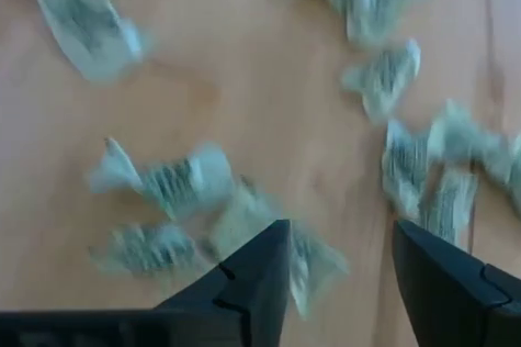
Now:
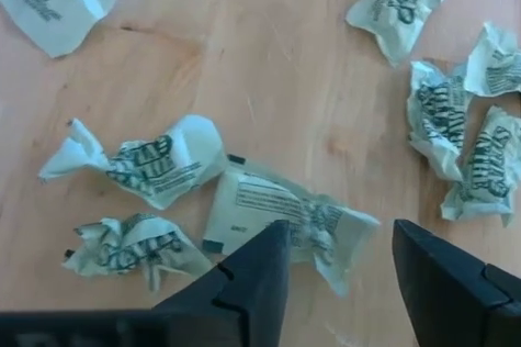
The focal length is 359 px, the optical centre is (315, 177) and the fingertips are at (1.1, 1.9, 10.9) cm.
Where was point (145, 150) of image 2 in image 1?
[166, 170]
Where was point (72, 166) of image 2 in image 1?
[111, 178]
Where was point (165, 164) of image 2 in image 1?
[181, 183]
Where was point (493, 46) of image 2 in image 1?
[452, 118]
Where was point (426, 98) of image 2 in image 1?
[397, 151]
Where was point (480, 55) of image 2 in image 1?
[442, 124]
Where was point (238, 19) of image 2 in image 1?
[253, 68]
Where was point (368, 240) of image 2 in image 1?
[335, 274]
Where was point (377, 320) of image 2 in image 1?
[343, 334]
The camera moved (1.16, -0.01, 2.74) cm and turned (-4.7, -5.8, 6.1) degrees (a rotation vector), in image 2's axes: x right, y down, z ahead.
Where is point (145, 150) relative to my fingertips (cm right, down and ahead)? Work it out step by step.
In image 1: (166, 170)
Lens distortion: small
Without the rotation = (166, 170) rotated by (4.7, 5.8, -6.1) degrees = (205, 155)
Parallax in x = 205 − 145 = 60 px
Pixels from centre = 205 − 315 = -110 px
Depth = (focal length × move right − pixels from centre × move ahead) ÷ parallax = (359 × 1.16 − (-110) × 2.74) ÷ 60 = (416.44 − (-301.4)) ÷ 60 = 717.84 ÷ 60 = 12.0 cm
Right of the camera = (x − centre x) × depth ÷ focal length = (145 − 315) × 12.0 ÷ 359 = -5.7 cm
Down from the camera = (y − centre y) × depth ÷ focal length = (150 − 177) × 12.0 ÷ 359 = -0.9 cm
Offset = (right, down, depth) − fingertips = (-5.7, -0.9, 12.0) − (1.1, 1.9, 10.9) = (-6.8, -2.8, 1.1) cm
Between the fingers? no
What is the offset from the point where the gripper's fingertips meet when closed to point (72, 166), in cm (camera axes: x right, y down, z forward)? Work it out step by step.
In image 1: (111, 178)
Lens distortion: small
Without the rotation = (111, 178) rotated by (4.7, 5.8, -6.1) degrees = (156, 168)
Parallax in x = 156 − 72 = 84 px
Pixels from centre = 156 − 315 = -159 px
Depth = (focal length × move right − pixels from centre × move ahead) ÷ parallax = (359 × 1.16 − (-159) × 2.74) ÷ 84 = (416.44 − (-435.66)) ÷ 84 = 852.1 ÷ 84 = 10.1 cm
Right of the camera = (x − centre x) × depth ÷ focal length = (72 − 315) × 10.1 ÷ 359 = -6.8 cm
Down from the camera = (y − centre y) × depth ÷ focal length = (166 − 177) × 10.1 ÷ 359 = -0.3 cm
Offset = (right, down, depth) − fingertips = (-6.8, -0.3, 10.1) − (1.1, 1.9, 10.9) = (-7.9, -2.2, -0.8) cm
Between the fingers? no
